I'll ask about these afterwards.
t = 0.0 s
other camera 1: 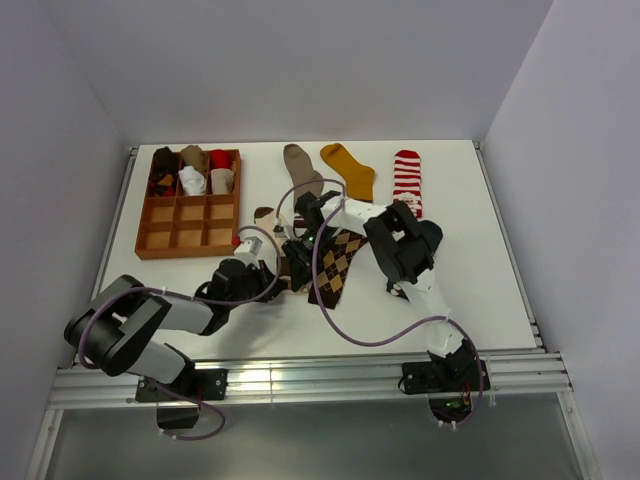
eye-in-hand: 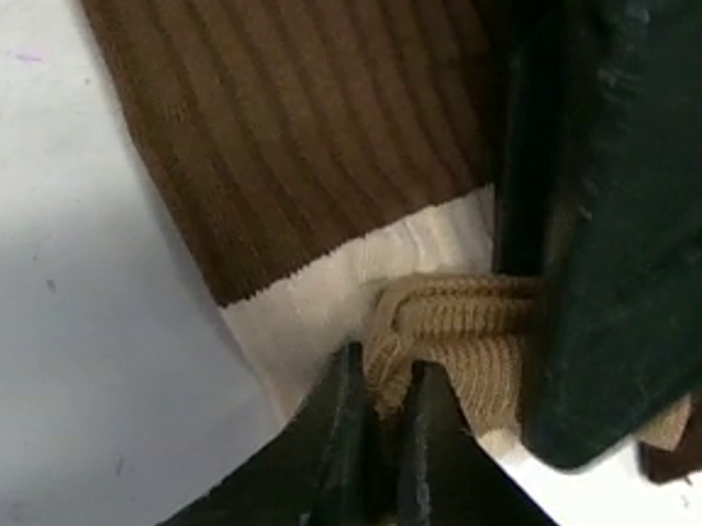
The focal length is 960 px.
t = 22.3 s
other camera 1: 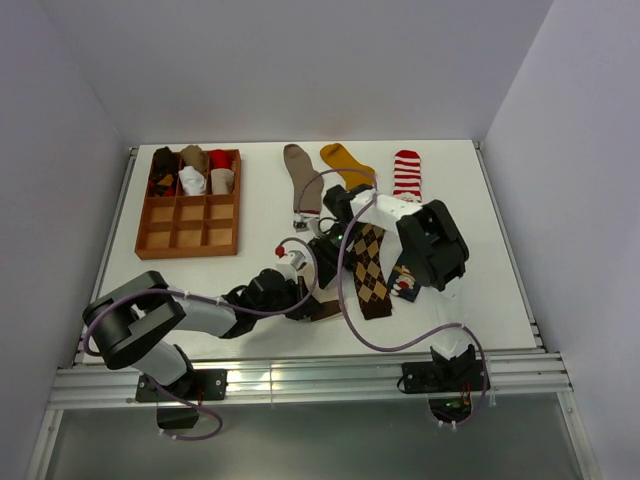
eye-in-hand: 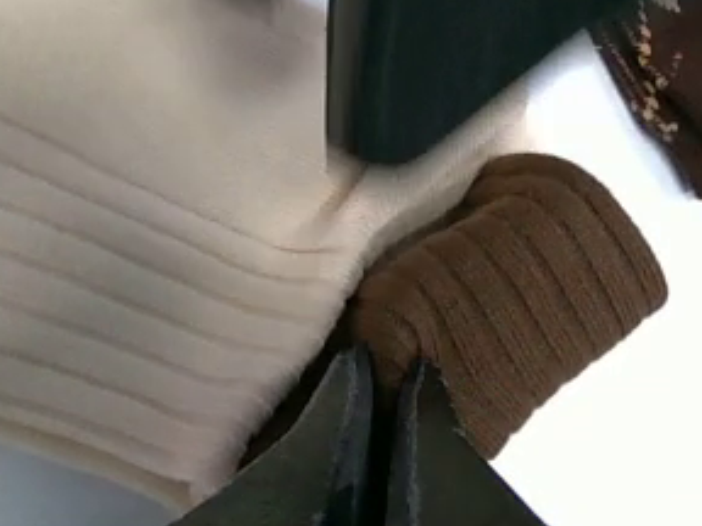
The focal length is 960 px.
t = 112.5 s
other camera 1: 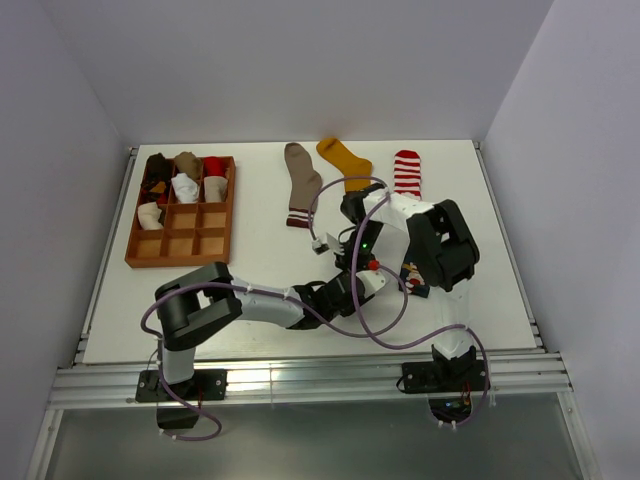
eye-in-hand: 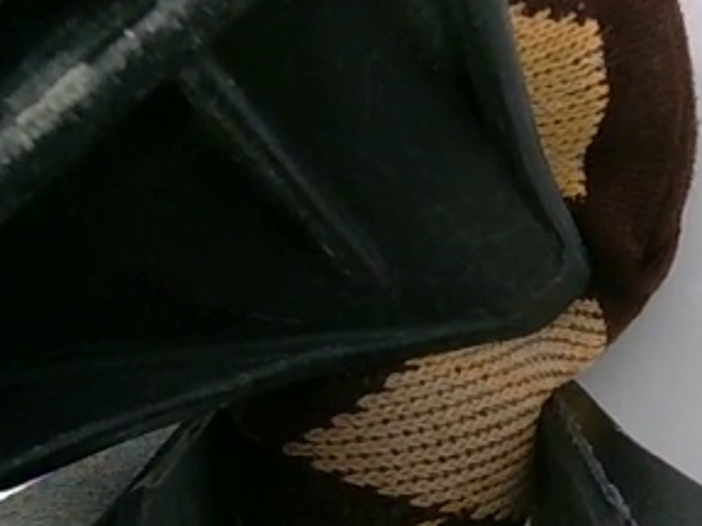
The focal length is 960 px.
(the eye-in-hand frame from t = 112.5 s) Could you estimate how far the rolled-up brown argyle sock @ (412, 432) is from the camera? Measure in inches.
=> From where the picture was taken, the rolled-up brown argyle sock @ (412, 432) is about 4.3in away.
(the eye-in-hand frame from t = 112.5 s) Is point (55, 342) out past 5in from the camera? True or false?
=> False.
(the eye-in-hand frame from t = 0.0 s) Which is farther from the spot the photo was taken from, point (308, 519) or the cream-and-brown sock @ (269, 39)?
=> In terms of distance to the camera, between point (308, 519) and the cream-and-brown sock @ (269, 39) the larger belongs to the cream-and-brown sock @ (269, 39).
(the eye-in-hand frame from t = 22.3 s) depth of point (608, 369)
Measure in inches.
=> Point (608, 369) has a depth from the camera of 8.3in.
